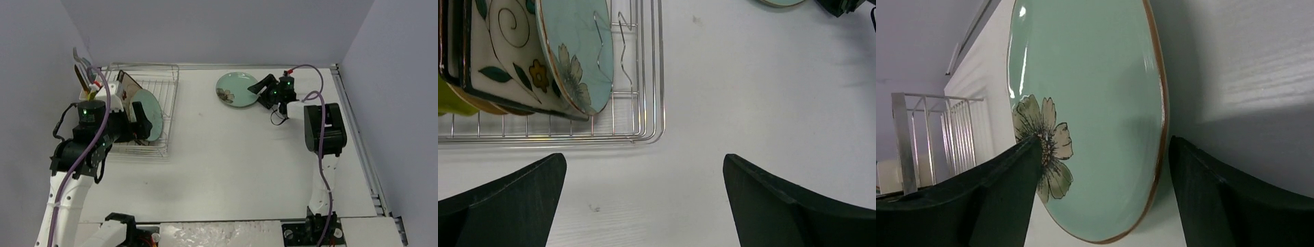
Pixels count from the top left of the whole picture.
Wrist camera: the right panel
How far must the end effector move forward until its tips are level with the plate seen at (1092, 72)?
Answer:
about 2.2in
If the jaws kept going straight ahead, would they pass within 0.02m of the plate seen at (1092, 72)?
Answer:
yes
